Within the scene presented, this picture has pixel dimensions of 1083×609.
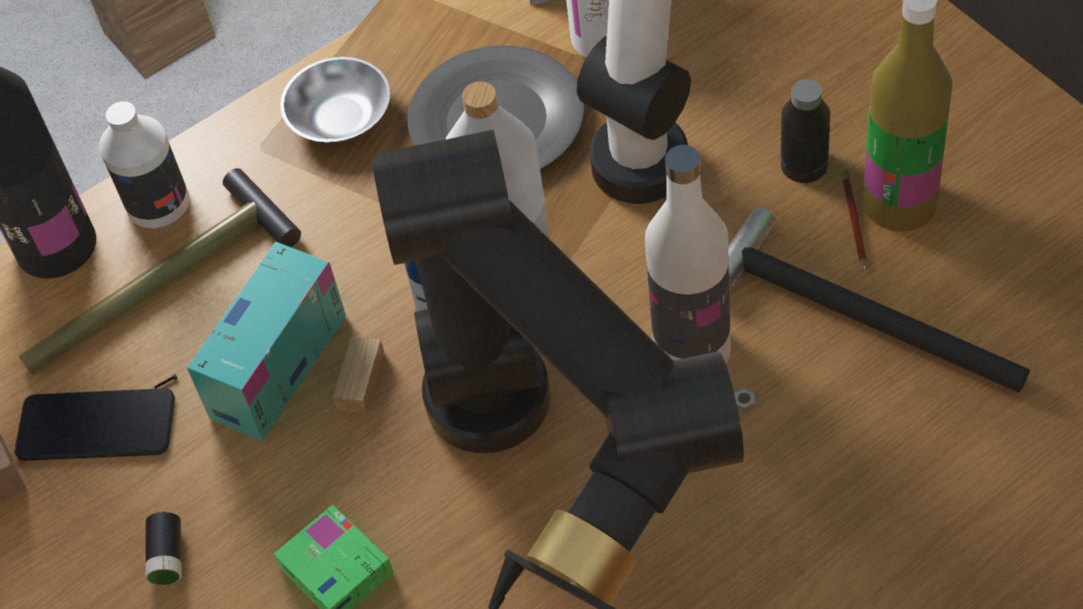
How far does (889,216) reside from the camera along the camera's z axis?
1.96m

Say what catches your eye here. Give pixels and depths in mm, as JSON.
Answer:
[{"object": "hammer", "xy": [170, 268], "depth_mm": 2008}, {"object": "nut", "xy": [744, 395], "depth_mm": 1879}]

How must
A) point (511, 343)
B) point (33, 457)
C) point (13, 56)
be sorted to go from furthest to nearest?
point (13, 56), point (33, 457), point (511, 343)

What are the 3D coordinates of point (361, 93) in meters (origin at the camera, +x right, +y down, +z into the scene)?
(-0.199, -0.233, 2.142)

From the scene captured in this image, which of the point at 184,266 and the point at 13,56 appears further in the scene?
the point at 13,56

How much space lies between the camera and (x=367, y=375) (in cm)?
190.9

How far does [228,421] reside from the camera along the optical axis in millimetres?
1906

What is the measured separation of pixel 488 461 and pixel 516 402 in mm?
64

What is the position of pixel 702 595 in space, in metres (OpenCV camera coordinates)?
(0.147, 0.266, 1.768)

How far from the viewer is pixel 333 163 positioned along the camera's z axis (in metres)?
2.10

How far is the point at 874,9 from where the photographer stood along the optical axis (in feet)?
7.06

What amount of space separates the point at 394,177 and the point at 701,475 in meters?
0.47

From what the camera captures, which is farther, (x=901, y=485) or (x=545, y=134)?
(x=545, y=134)

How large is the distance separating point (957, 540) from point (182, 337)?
2.620ft

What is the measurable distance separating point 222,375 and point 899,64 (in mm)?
700

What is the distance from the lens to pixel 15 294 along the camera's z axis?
2.04m

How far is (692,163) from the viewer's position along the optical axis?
167.0 cm

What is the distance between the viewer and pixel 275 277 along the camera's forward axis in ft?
6.23
